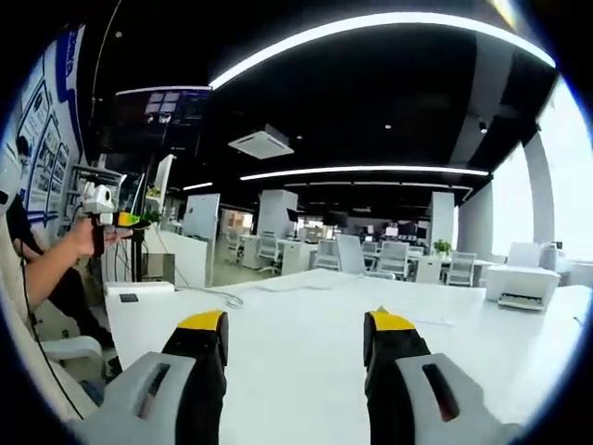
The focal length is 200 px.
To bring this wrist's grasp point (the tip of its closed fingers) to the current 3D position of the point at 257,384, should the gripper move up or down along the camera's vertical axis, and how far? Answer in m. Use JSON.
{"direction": "down", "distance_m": 0.165}

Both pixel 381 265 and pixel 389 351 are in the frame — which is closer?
pixel 389 351

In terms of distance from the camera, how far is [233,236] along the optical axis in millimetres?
4784

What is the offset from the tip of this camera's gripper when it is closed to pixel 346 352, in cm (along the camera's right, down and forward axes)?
(8.3, 18.7, 17.7)

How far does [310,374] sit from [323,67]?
95.90 inches

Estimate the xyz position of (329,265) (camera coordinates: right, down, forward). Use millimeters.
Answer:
(626, 762, 3590)

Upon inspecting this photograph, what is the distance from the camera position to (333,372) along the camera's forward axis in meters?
0.24

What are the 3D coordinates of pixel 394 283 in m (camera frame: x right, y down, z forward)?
(0.532, 0.315, 0.932)

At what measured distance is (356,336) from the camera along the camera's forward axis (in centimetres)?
37.5

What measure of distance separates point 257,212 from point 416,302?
4.65 m

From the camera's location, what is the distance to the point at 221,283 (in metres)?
2.97

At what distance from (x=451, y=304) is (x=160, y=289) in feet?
3.27

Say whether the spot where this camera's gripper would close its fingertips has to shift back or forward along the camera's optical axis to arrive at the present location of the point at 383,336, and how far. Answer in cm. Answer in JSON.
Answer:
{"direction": "back", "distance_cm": 5.3}

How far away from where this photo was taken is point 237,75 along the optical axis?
5.165 feet

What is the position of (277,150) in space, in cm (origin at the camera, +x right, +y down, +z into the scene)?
(-34.6, -138.9, 345.5)

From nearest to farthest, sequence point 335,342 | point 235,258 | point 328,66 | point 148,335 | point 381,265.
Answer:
1. point 148,335
2. point 335,342
3. point 328,66
4. point 381,265
5. point 235,258

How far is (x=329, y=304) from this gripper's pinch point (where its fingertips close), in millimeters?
509

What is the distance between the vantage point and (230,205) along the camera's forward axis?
15.792ft

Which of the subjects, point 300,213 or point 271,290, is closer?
point 271,290

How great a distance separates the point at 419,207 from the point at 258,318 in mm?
5380

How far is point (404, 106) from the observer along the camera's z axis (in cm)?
195.8

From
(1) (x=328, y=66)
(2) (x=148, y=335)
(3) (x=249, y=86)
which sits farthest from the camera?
(3) (x=249, y=86)

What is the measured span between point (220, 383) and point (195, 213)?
291.9 centimetres

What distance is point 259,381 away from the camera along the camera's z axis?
20.7 cm

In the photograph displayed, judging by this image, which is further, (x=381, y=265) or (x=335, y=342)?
(x=381, y=265)

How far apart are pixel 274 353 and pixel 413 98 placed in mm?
2795

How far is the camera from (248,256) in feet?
14.38
